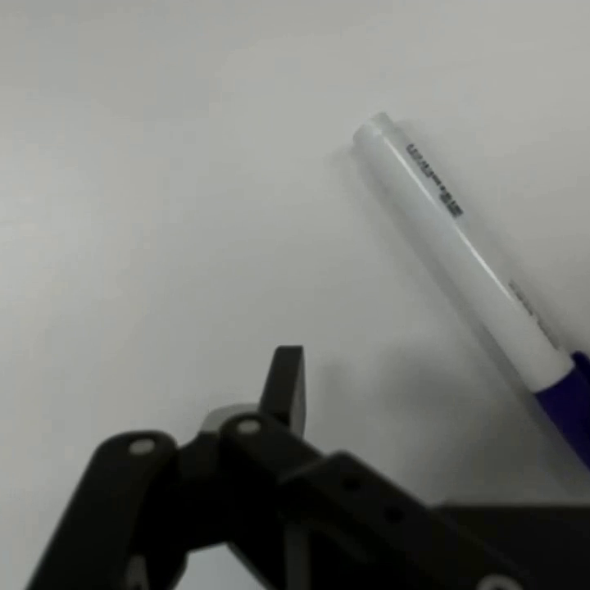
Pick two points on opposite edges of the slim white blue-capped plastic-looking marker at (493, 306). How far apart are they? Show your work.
Actual span ≈ 1.7 cm
Edge pixels: (476, 320), (521, 286)
Span in the image = √((521 − 476)² + (320 − 286)²) = 56 px
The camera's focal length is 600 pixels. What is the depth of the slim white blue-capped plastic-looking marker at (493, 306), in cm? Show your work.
Depth = focal length × actual span ÷ span in the image = 600 × 1.7 ÷ 56 = 18.2 cm
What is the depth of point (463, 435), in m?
0.194
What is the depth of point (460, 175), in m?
0.190
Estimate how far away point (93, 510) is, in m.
0.092
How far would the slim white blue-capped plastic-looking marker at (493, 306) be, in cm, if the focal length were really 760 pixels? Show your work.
Depth = focal length × actual span ÷ span in the image = 760 × 1.7 ÷ 56 = 23.1 cm
